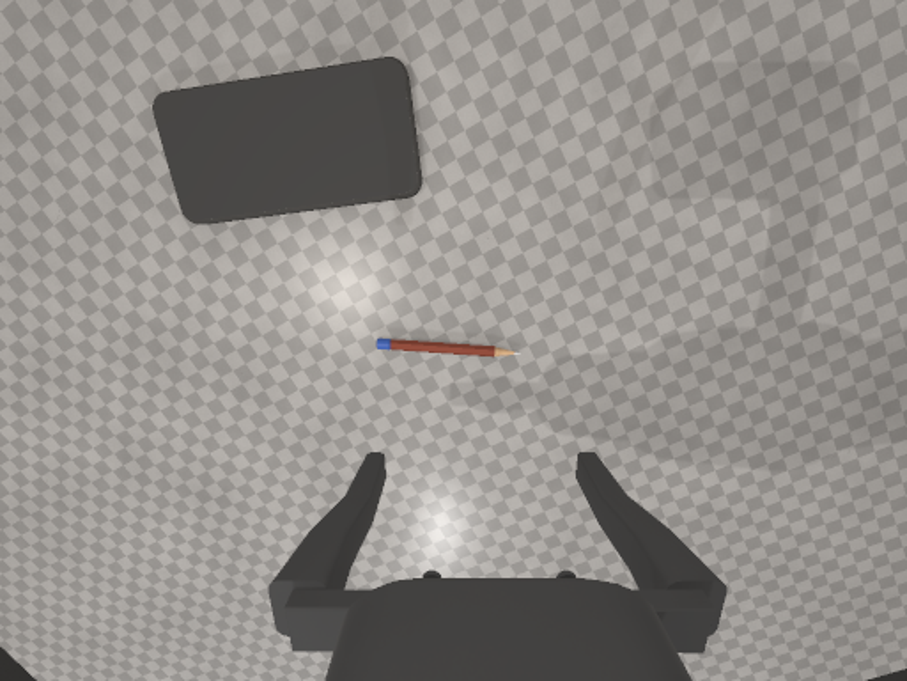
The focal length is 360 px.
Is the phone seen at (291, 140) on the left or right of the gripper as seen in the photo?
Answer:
left
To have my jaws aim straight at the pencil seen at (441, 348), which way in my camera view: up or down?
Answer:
up
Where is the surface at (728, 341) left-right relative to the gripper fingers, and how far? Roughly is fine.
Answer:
6 in right
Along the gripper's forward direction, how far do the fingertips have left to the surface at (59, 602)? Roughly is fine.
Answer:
3 in
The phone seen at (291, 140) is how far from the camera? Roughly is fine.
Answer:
8 in
